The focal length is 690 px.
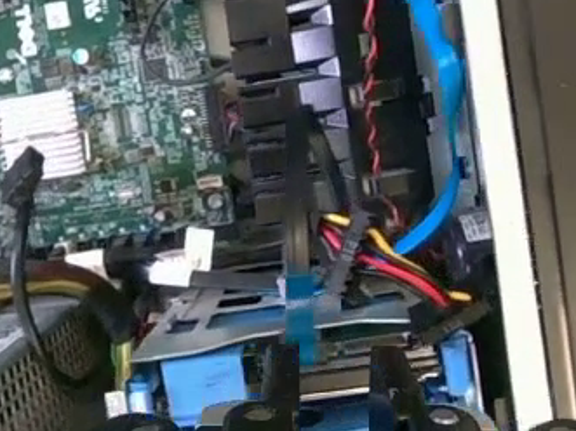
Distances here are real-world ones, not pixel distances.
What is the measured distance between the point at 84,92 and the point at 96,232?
2.94 inches

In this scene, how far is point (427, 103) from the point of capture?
0.260m

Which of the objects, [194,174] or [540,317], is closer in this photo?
[540,317]

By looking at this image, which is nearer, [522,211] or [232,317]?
[522,211]

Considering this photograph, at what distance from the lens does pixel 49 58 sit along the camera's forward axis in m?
0.358

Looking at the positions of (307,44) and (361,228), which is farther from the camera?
(307,44)

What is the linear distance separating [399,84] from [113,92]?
0.167m

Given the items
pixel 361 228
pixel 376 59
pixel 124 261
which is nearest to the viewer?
pixel 361 228

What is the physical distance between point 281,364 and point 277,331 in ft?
0.346

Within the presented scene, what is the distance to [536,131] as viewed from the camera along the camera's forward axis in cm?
20.2

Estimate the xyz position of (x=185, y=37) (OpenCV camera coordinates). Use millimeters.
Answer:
(-54, -93, 354)

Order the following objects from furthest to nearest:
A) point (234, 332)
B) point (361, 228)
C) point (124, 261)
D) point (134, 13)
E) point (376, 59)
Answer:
point (134, 13), point (124, 261), point (376, 59), point (234, 332), point (361, 228)

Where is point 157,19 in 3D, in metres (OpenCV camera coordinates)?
(-0.068, -0.103, 0.353)

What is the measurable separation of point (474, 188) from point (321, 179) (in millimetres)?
64

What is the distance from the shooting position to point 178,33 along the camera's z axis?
1.160ft

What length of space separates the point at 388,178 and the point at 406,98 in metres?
0.032

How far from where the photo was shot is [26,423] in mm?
280

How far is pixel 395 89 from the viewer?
0.855ft

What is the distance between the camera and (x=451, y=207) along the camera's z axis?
0.819ft

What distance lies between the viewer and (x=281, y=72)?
0.922 feet

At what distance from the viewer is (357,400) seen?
272 mm

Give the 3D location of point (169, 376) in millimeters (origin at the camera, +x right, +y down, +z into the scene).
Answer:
(-39, 53, 231)

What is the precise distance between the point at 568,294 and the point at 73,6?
11.02 inches
